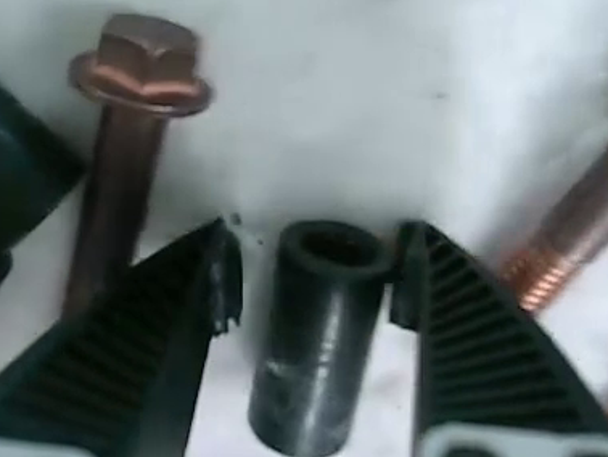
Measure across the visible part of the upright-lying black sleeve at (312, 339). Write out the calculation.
Real size ≈ 1.8 cm
Opposite edges: (266, 331), (371, 350)
Size in pixels = √((371 − 266)² + (350 − 331)²) = 107 px
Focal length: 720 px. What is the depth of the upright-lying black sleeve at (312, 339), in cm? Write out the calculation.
Depth = focal length × real size / size in pixels = 720 × 1.8 / 107 = 12.1 cm
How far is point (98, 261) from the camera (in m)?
0.123
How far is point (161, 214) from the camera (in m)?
0.127
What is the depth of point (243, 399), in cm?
14.3
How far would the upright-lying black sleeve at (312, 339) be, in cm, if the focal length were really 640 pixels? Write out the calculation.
Depth = focal length × real size / size in pixels = 640 × 1.8 / 107 = 10.8 cm
